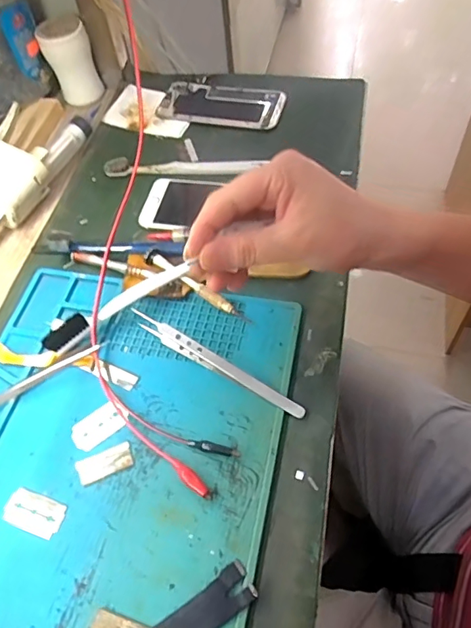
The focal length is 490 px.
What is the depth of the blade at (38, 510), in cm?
33.7
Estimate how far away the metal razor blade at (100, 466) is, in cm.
35.3
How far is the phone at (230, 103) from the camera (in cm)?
58.0
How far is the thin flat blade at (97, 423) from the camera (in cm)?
36.9
